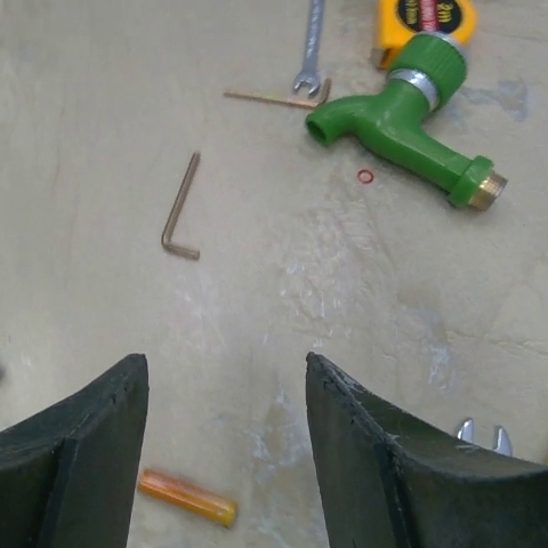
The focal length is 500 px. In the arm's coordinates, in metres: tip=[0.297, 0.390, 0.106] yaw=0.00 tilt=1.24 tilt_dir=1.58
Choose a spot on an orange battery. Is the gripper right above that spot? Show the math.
Orange battery: at (161, 485)
Where the gripper would land: (231, 416)
Offset right in the picture ≈ -0.030 m
Offset up in the picture ≈ -0.030 m
Picture right, in the arm's axes = (cos(yaw), sin(yaw)) = (cos(0.00), sin(0.00)) = (1.000, 0.000)
Picture up, in the arm's axes = (-sin(yaw), cos(yaw)) = (0.000, 1.000)
Move = offset right × picture right + offset up × picture up = -0.030 × (1.000, 0.000) + (-0.030) × (0.000, 1.000) = (-0.030, -0.030) m
Target = tip + move = (0.297, 0.390) + (-0.030, -0.030) = (0.267, 0.360) m
Length of the move = √((-0.030)² + (-0.030)²) = 0.042 m
Lined up (within 0.02 m)? 0.042 ≥ 0.02, so no
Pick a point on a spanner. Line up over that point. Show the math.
Spanner: at (306, 77)
Where the gripper would land: (231, 416)
Offset right in the picture ≈ 0.045 m
Offset up in the picture ≈ 0.197 m
Picture right, in the arm's axes = (cos(yaw), sin(yaw)) = (cos(0.00), sin(0.00)) = (1.000, 0.000)
Picture up, in the arm's axes = (-sin(yaw), cos(yaw)) = (0.000, 1.000)
Move = offset right × picture right + offset up × picture up = 0.045 × (1.000, 0.000) + 0.197 × (0.000, 1.000) = (0.045, 0.197) m
Target = tip + move = (0.297, 0.390) + (0.045, 0.197) = (0.342, 0.587) m
Length of the move = √(0.045² + 0.197²) = 0.202 m
Already lined up (within 0.02 m)? 0.202 ≥ 0.02, so no
